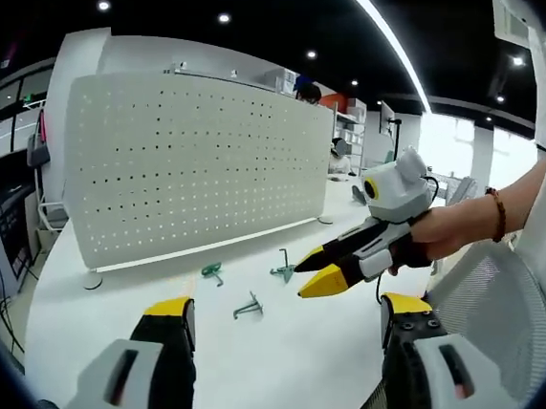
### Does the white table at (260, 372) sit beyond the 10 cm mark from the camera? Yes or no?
Yes

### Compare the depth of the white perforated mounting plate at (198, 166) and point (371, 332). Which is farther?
The white perforated mounting plate at (198, 166)

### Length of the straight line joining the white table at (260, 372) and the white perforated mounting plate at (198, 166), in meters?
Approx. 0.367 m

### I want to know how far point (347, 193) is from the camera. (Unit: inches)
Approx. 46.0 in

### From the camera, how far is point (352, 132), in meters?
Approx. 4.061 m

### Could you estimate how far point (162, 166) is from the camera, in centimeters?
Approx. 33.5 cm

